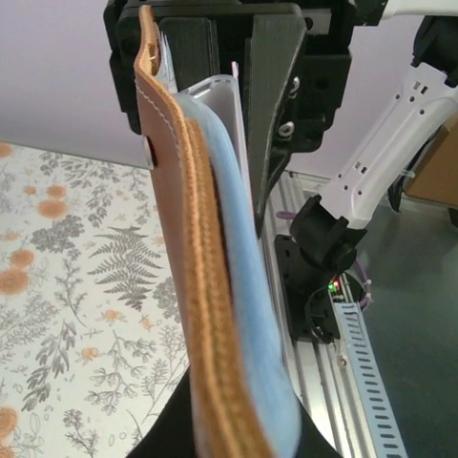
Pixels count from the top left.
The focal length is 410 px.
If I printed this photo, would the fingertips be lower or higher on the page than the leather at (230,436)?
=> Higher.
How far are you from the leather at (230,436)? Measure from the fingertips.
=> 4.1 centimeters.
